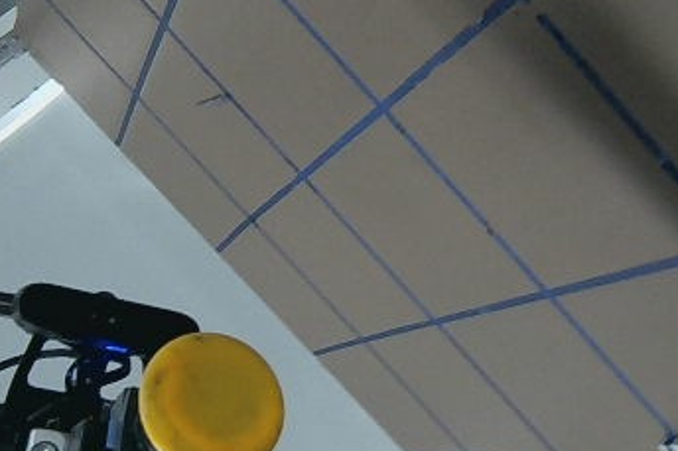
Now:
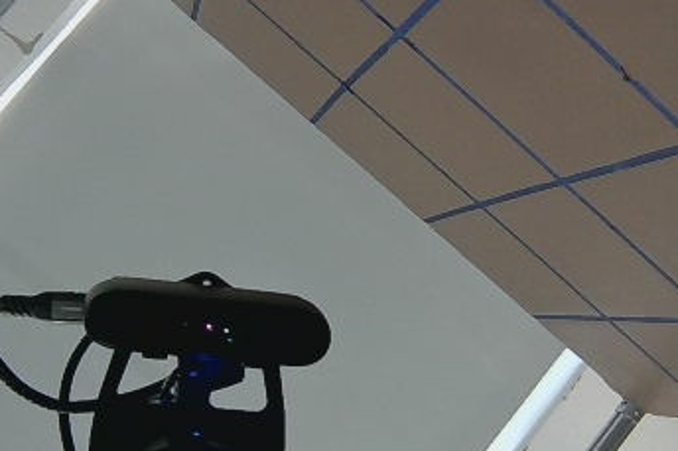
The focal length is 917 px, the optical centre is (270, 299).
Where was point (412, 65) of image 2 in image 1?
[312, 206]
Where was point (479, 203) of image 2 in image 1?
[363, 338]
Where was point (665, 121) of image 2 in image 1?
[520, 271]
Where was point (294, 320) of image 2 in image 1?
moved
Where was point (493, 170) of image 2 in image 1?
[377, 307]
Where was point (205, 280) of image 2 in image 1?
moved
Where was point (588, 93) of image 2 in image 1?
[458, 242]
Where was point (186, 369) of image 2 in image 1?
moved
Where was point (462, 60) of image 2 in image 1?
[355, 203]
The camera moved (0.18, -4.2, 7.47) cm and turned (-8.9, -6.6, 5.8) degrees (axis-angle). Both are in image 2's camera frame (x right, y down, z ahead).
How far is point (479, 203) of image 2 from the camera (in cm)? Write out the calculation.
In image 1: (363, 338)
Lens distortion: small
Corrected for the turn = (363, 338) rotated by (8.9, 6.6, -5.8) degrees = (469, 179)
Parallax in y = 179 - 203 = -24 px
Pixels from centre = 179 - 299 = -120 px
Depth = (focal length · move down - pixels from centre · move ahead) / parallax = (917 · (-4.2) - (-120) · 7.47) / (-24) = (-3851.4 - (-896.4)) / (-24) = -2955 / (-24) = 123.1 cm
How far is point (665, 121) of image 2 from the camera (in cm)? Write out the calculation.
In image 1: (520, 271)
Lens distortion: small
Corrected for the turn = (520, 271) rotated by (8.9, 6.6, -5.8) degrees = (632, 90)
Parallax in x = 632 - 665 = -33 px
Pixels from centre = 632 - 270 = 362 px
Depth = (focal length · move right - pixels from centre · move ahead) / parallax = (917 · 0.18 - 362 · 7.47) / (-33) = (165.06 - 2704.14) / (-33) = -2539.08 / (-33) = 76.9 cm
